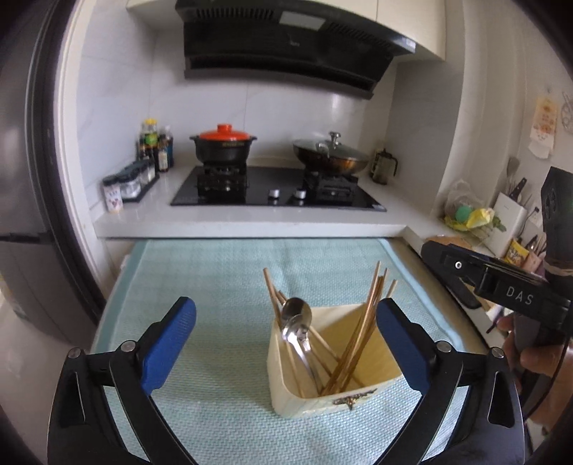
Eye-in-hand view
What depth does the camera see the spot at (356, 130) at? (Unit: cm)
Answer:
105.1 centimetres or so.
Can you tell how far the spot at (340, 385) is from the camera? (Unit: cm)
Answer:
Approximately 26.1 centimetres.
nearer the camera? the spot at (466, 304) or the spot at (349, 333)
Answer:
The nearer one is the spot at (349, 333).
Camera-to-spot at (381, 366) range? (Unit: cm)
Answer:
The depth is 25.5 centimetres.
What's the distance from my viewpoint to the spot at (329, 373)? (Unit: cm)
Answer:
Around 28.0 centimetres.
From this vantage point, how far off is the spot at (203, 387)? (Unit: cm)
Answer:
Roughly 26.9 centimetres.
